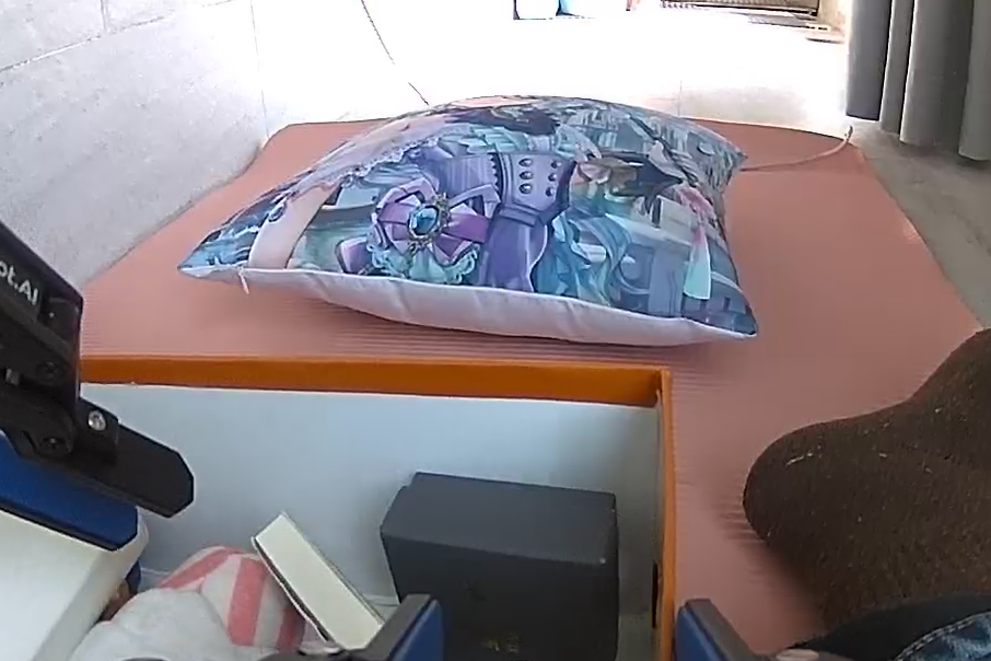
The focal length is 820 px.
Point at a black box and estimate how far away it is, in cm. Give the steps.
Position in the image: (515, 560)
Endpoints: (391, 570), (618, 595)
Size in pixels = sqrt((618 - 391)^2 + (595 - 570)^2) = 228 px
Real size ≈ 7.5 cm
Depth = focal length * real size / size in pixels = 820 * 7.5 / 228 = 27.0 cm
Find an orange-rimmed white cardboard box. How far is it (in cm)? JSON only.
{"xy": [314, 441], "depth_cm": 28.7}
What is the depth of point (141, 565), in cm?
33.1
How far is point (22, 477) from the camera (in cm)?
17.3
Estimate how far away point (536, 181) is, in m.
0.466
